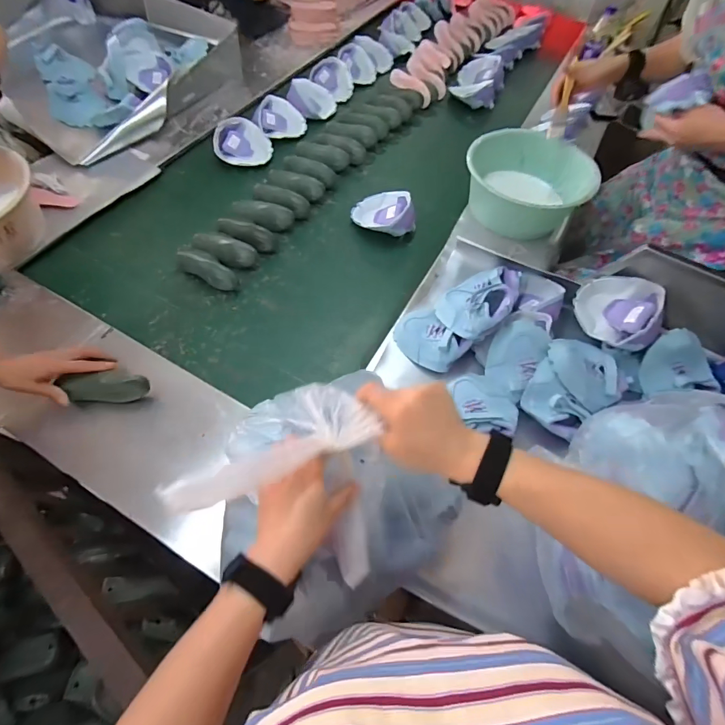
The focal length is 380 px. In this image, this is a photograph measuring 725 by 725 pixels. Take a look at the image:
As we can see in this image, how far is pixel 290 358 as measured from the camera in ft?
2.640

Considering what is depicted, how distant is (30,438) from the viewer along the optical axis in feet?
2.221

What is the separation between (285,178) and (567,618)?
109.0 cm

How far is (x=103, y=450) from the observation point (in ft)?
2.197

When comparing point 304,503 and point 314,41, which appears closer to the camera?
point 304,503

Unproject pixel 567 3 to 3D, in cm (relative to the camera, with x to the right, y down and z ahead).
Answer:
(84.3, -147.6, 157.5)

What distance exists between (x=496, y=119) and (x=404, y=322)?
3.257 feet

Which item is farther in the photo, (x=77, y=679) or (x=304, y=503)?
(x=77, y=679)

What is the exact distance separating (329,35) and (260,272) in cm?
119.6

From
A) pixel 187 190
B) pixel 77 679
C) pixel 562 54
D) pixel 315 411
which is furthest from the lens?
pixel 562 54

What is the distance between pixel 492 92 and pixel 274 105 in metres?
0.739

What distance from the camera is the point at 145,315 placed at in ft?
2.710

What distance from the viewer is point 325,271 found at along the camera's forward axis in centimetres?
92.6

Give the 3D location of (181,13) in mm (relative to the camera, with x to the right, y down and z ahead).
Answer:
(-586, -1129, 1242)

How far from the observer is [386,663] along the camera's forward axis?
24.7 centimetres

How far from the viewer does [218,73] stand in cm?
121.8

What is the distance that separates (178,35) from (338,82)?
1.835 ft

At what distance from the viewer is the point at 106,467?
0.654 meters

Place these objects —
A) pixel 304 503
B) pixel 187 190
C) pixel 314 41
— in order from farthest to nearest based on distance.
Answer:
pixel 314 41, pixel 187 190, pixel 304 503

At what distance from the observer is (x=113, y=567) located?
2.615 ft

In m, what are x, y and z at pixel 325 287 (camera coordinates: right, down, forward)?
(-0.086, -0.178, 0.907)

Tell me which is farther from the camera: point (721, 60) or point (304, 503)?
point (721, 60)

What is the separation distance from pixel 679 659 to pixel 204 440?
646 millimetres
